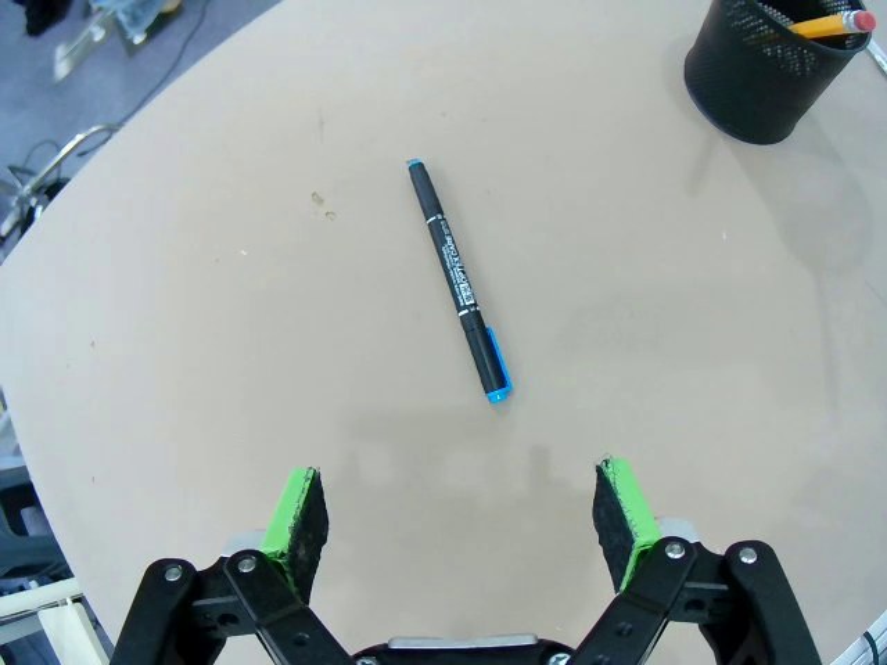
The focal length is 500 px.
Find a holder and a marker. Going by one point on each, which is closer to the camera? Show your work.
Holder: at (776, 65), depth ~ 17.2 cm
Marker: at (458, 281), depth ~ 24.4 cm
Depths: 17.2 < 24.4
Closer to the camera: holder
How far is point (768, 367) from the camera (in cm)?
22.6
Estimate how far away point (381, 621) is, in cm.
24.2
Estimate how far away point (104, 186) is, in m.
0.30
